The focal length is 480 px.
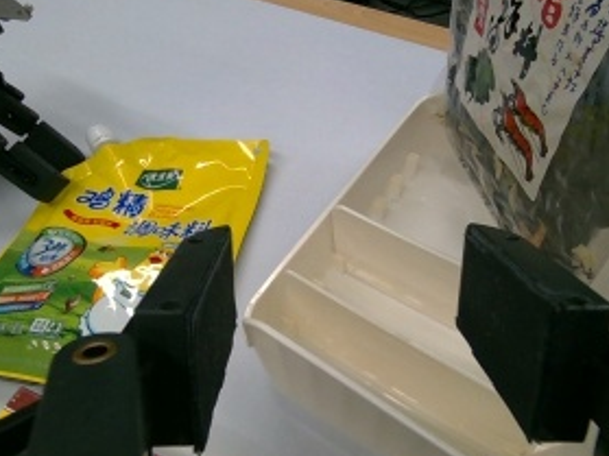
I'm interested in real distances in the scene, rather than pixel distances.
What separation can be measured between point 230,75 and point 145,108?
8.3cm

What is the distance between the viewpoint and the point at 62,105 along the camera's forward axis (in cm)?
42.2

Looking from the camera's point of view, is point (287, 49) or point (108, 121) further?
point (287, 49)

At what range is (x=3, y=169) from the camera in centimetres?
30.0

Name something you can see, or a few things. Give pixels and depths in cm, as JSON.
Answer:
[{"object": "pouch", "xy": [116, 252], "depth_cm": 29.4}]

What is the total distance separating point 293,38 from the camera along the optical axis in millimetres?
474

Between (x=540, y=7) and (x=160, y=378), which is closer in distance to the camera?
(x=160, y=378)

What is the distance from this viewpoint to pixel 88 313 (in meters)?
0.263

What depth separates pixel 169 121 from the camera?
0.402 m

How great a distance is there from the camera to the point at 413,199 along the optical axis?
330 mm

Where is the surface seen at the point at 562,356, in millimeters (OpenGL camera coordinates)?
(39, -20, -71)

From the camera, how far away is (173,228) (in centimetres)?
31.3

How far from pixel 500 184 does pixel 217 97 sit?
0.883ft

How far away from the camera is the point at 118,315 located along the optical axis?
26.3 cm

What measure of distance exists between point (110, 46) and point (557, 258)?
45.7cm

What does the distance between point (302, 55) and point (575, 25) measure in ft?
1.039

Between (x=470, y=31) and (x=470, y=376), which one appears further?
(x=470, y=31)

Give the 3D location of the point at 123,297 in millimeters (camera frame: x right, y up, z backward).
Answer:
(-103, -40, -270)
